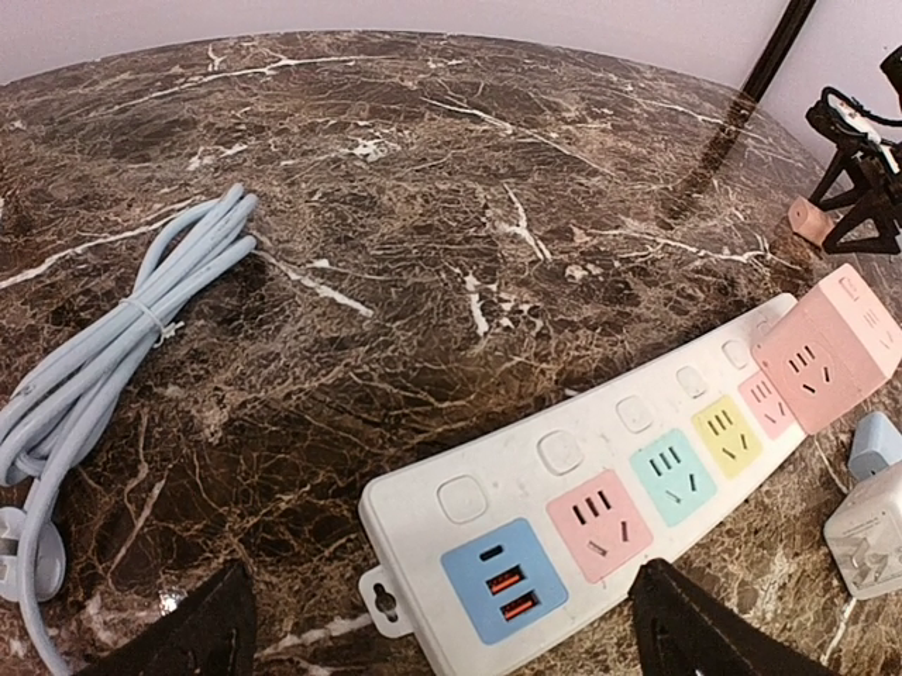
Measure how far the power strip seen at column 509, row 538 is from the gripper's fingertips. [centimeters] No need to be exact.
around 6 centimetres
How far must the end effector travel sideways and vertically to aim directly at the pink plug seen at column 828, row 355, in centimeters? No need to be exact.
right by 18 centimetres, up by 1 centimetre
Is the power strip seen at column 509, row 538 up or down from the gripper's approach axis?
down
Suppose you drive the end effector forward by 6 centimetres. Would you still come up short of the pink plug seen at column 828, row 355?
yep
